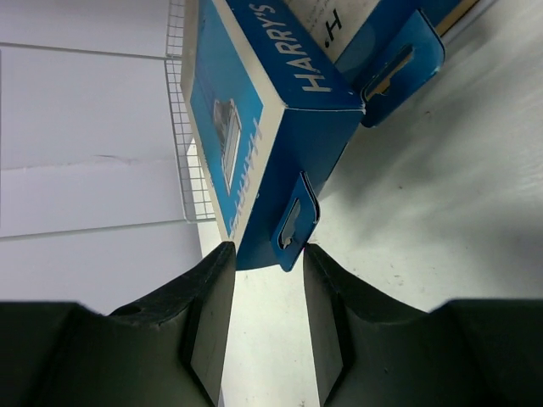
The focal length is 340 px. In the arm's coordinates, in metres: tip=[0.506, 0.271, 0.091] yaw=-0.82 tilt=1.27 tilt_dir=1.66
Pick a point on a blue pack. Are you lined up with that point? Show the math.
Blue pack: pixel (276, 114)
Where the gripper would land if lowered vertically: (291, 240)
Gap right in the image ≈ 0.019 m (measured in the arm's xy plane; from this camera angle, the point appears left of the landing spot)
Gap up in the image ≈ 0.056 m
Image right, in the arm's axes = (cos(yaw), sin(yaw)) = (cos(-0.82), sin(-0.82)) = (0.682, -0.731)
Image up, in the arm's axes = (-sin(yaw), cos(yaw)) = (0.731, 0.682)
Move = gap right × image right + gap up × image up = 0.019 × (0.682, -0.731) + 0.056 × (0.731, 0.682) = (0.054, 0.024) m
Goal = tip + move = (0.506, 0.271) + (0.054, 0.024) = (0.560, 0.295) m
Length of the move = √(0.054² + 0.024²) = 0.059 m
Lined up (within 0.02 m)? 0.059 ≥ 0.02, so no
